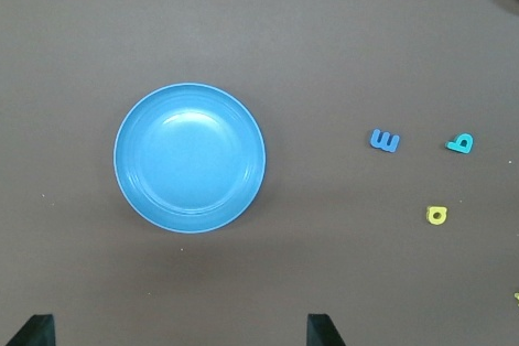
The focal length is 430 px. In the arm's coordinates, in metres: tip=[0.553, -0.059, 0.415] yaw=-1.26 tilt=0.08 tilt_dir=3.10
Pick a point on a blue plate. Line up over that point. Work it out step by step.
Blue plate: pixel (190, 159)
Where the gripper would land: (210, 159)
Gap right in the image ≈ -0.027 m
Gap up in the image ≈ 0.000 m
Image right, in the arm's axes = (cos(yaw), sin(yaw)) = (cos(-1.26), sin(-1.26)) = (0.306, -0.952)
Image up, in the arm's axes = (-sin(yaw), cos(yaw)) = (0.952, 0.306)
Move = gap right · image right + gap up · image up = -0.027 · (0.306, -0.952) + 0.000 · (0.952, 0.306) = (-0.008, 0.026) m
New position = tip + move = (0.553, -0.059) + (-0.008, 0.026) = (0.545, -0.033) m
Distance to move = √((-0.008)² + 0.026²) = 0.027 m
Lined up before moving (within 0.02 m)? 0.027 ≥ 0.02, so no
